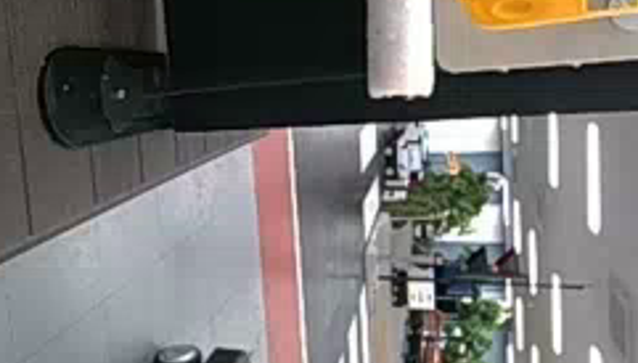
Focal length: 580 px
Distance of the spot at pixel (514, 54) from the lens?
42.2 cm
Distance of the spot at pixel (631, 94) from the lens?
43.3 cm
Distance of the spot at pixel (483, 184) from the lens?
783.3 cm
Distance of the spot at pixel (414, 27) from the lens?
35.0 cm
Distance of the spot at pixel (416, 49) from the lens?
35.2 cm
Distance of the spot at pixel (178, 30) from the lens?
49.6 cm
